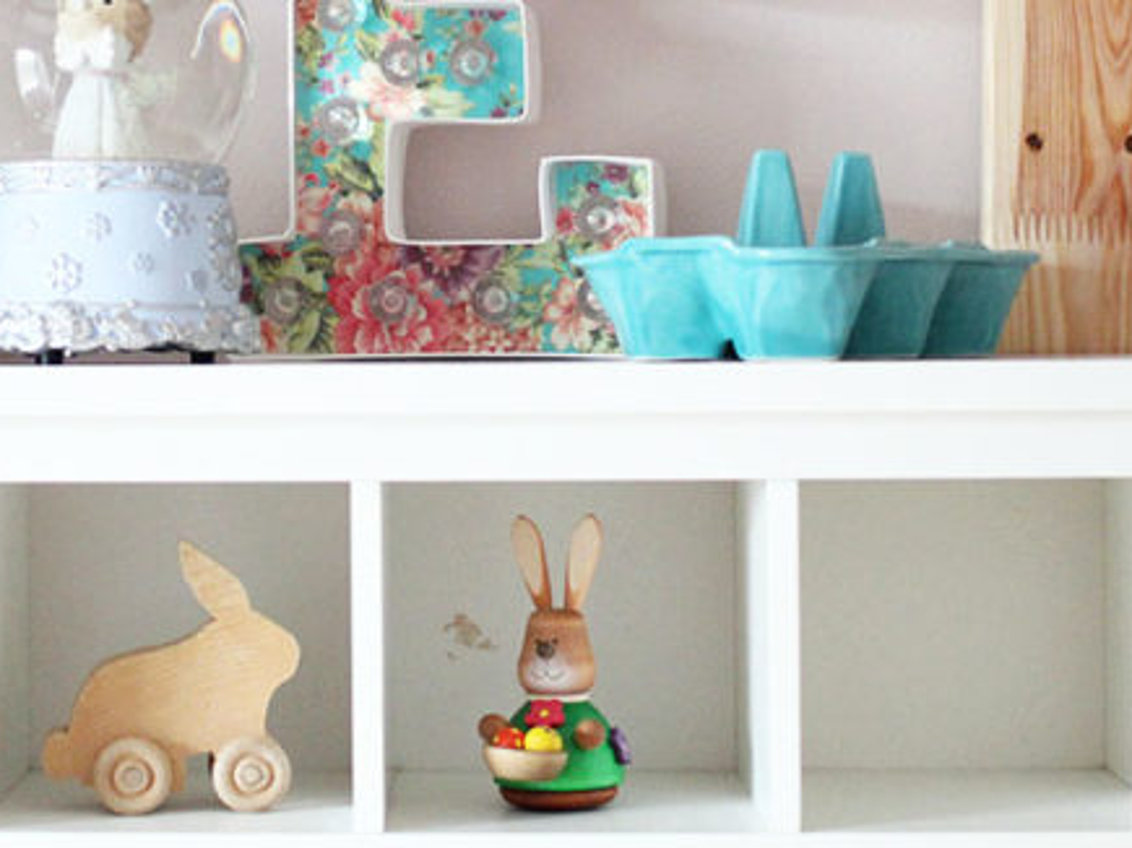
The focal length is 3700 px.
Prompt: Distance of the teal egg carton at (808, 279) from the lens? In cm, please. Just the number.
Response: 111

Prompt: How far are the snow globe at (102, 146) and the teal egg carton at (808, 279) from each other? In cm, please. Just the number.
Response: 23

Prompt: Let me know the depth of the snow globe at (102, 146). In cm, please. Just the number.
Response: 118

Prompt: Length of the teal egg carton at (808, 279) (longest side)? In cm, please. Just the number.
Response: 13

